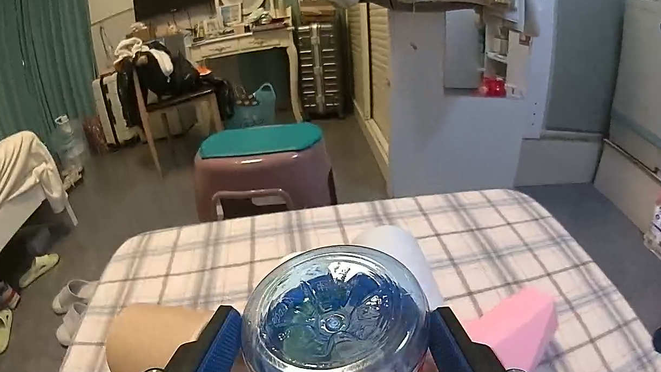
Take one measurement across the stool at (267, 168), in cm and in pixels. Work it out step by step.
Physical size ~ 32.7 cm
Edges: (194, 178), (329, 160)
Apparent size = sqrt((329 - 194)**2 + (178 - 160)**2) = 136 px
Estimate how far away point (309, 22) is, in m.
1.94
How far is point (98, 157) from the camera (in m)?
2.28
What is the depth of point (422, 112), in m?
1.16
